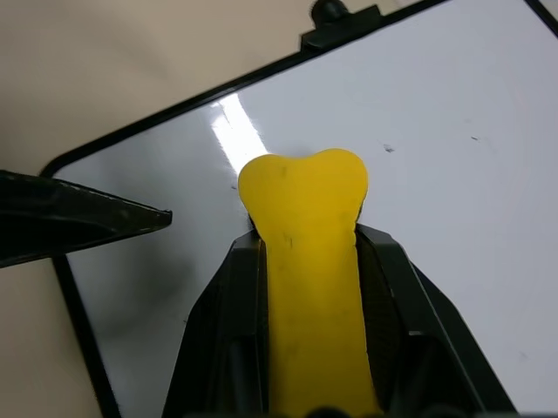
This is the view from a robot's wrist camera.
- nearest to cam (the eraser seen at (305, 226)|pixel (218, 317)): pixel (218, 317)
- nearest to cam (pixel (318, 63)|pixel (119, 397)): pixel (119, 397)
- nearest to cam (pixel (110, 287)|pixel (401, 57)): pixel (110, 287)
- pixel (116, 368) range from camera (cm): 9.7
